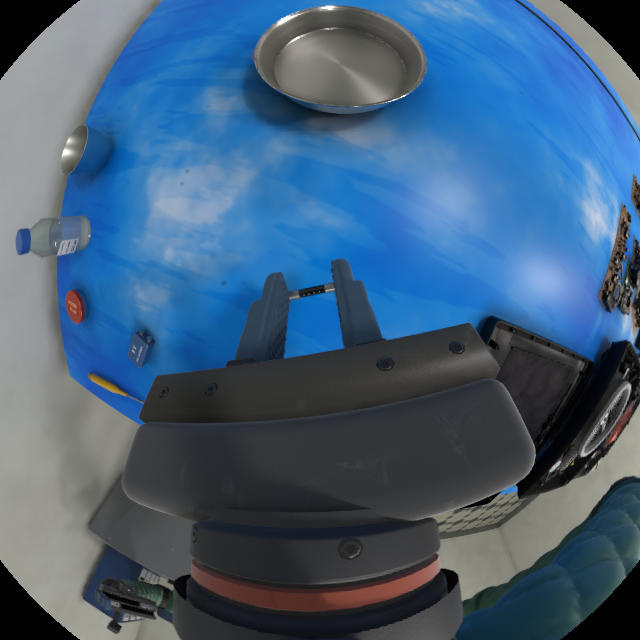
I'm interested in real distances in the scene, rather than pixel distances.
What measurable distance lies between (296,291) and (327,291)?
0.020 metres

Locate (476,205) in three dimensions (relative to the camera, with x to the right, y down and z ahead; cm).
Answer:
(15.6, -11.4, 18.6)

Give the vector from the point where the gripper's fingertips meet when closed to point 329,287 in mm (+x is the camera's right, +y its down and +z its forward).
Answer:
(12, 6, -2)

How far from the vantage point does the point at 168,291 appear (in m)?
0.228

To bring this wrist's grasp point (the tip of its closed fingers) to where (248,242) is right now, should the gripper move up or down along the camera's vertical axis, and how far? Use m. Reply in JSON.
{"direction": "up", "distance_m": 0.046}

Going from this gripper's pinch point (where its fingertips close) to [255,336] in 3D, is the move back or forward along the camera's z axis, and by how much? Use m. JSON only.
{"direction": "back", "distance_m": 0.051}

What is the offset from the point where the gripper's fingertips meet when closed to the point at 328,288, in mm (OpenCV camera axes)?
(12, 6, -2)

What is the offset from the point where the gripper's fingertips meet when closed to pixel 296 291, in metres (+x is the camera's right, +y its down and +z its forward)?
(-0.008, 0.008, 0.001)

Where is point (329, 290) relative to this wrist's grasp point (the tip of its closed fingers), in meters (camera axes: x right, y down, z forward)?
(0.012, 0.007, -0.001)

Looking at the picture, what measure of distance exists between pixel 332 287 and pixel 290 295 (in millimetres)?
27

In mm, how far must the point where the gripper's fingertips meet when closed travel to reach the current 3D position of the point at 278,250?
78

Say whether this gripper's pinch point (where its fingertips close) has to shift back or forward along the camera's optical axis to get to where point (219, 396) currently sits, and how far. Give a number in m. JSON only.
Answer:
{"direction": "back", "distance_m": 0.088}

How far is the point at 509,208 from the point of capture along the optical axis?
18.2 centimetres

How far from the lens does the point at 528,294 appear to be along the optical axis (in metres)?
0.211

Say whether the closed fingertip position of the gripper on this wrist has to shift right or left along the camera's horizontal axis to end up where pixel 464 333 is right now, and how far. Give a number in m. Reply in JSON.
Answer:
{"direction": "right", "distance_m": 0.048}

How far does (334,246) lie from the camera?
0.685 feet

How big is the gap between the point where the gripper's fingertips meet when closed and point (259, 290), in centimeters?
9.0

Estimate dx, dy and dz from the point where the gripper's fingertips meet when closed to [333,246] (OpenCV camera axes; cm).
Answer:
(1.9, -4.0, 5.8)

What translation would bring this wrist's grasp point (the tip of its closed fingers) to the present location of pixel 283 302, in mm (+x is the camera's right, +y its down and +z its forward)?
(-14, 16, -15)
